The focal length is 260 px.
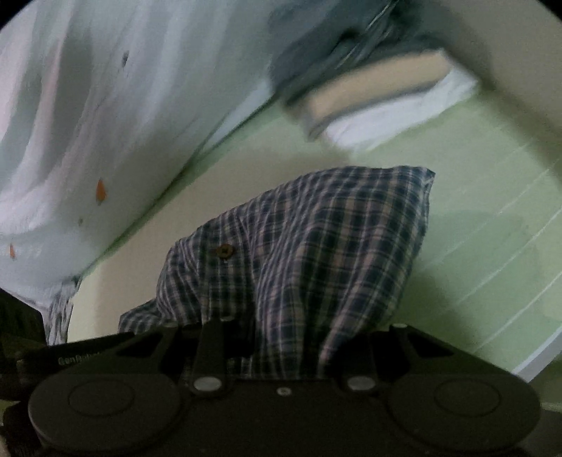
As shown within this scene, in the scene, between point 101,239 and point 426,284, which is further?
point 101,239

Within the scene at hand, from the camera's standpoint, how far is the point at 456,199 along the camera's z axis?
267 millimetres

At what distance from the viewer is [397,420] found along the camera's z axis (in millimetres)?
41

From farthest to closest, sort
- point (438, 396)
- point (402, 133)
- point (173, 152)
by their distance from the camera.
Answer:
point (173, 152) → point (402, 133) → point (438, 396)

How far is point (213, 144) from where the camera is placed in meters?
0.524

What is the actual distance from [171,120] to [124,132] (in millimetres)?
90

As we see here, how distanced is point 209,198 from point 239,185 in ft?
0.258

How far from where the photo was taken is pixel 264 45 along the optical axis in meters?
0.374

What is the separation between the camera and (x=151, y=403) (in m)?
0.044

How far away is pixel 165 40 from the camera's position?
0.970 feet

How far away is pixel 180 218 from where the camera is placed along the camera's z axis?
552 millimetres

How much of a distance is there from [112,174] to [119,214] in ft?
0.365

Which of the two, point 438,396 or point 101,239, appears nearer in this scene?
point 438,396

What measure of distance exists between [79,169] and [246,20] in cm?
40.5

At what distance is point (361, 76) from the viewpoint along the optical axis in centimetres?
26.5

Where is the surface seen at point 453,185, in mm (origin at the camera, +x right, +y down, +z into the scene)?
(212, -74, 276)

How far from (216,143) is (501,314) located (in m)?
0.573

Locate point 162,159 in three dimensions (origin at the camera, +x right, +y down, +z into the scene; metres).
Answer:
(-0.249, -0.171, 0.466)

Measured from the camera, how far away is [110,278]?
56.9 cm

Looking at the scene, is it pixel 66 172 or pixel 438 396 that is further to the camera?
pixel 66 172

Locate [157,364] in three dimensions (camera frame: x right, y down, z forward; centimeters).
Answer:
(-3.5, 3.3, 6.0)

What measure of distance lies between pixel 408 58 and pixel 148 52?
393 millimetres

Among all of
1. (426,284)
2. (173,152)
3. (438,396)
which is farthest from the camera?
(173,152)
